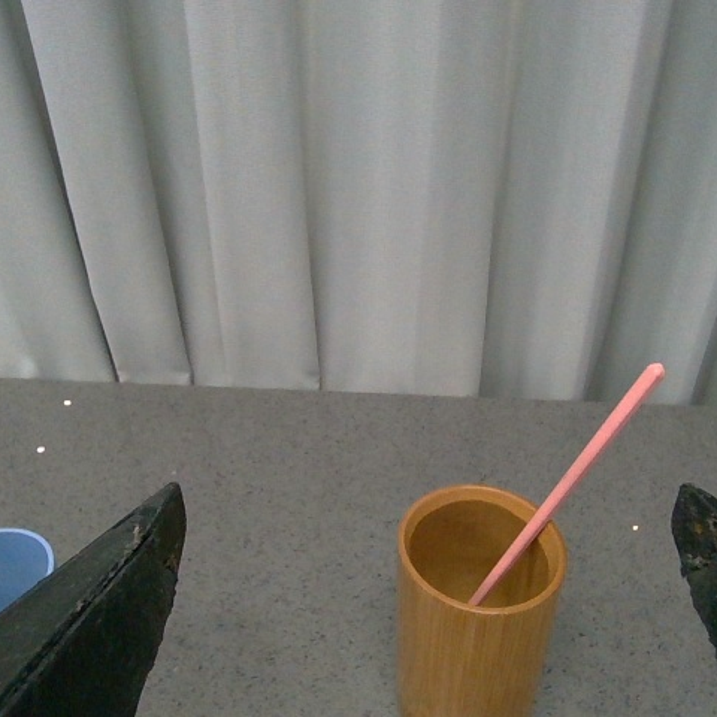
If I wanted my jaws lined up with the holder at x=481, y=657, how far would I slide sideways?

0.044 metres to the right

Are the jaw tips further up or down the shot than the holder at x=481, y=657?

up

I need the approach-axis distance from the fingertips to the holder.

0.093 metres

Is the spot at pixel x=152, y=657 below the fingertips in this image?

yes

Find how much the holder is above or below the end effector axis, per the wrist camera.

0.183 metres down

